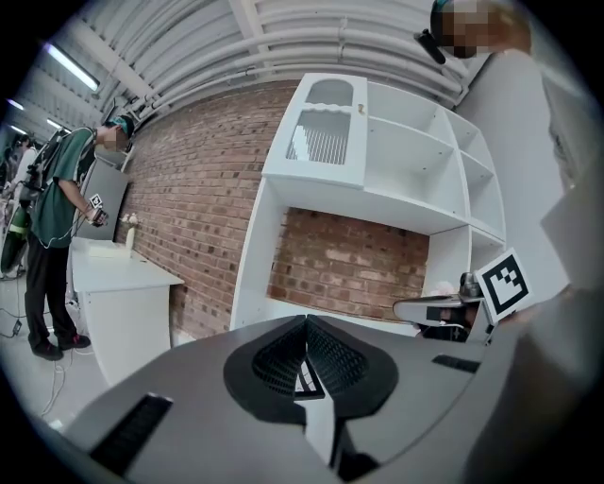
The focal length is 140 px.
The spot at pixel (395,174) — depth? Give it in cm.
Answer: 59.3 centimeters
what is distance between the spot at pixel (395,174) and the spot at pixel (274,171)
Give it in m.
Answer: 0.590 meters
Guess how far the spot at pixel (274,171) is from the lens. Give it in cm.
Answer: 39.1 centimeters
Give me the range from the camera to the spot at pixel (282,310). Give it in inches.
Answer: 22.9 inches
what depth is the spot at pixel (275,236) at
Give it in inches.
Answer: 23.1 inches
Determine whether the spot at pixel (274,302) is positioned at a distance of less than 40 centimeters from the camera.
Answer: no
